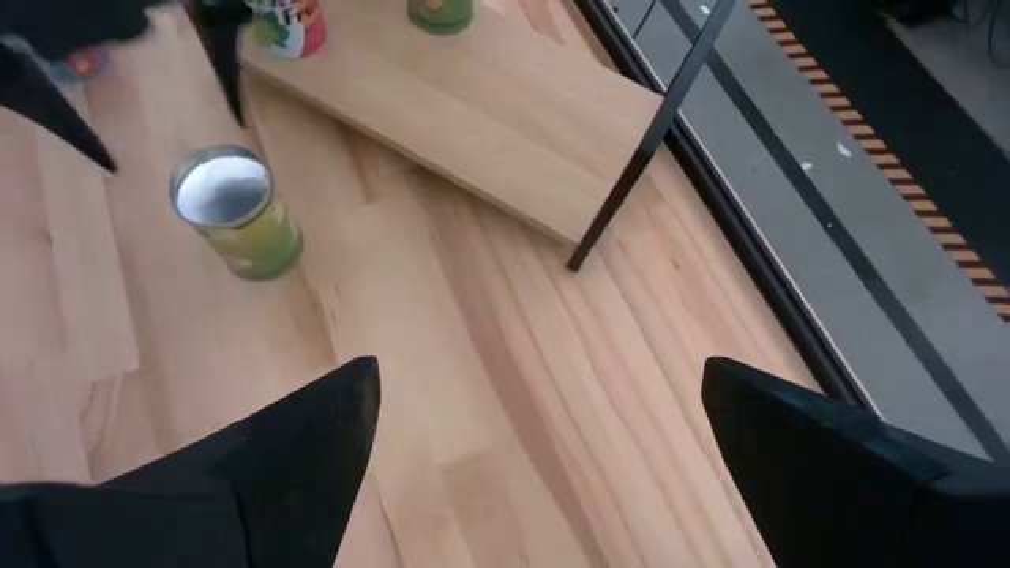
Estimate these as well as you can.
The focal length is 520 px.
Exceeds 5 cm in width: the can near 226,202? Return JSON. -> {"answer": true}
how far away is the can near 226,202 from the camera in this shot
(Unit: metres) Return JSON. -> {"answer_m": 0.358}
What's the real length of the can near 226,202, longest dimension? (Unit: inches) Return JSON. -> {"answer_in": 4.3}
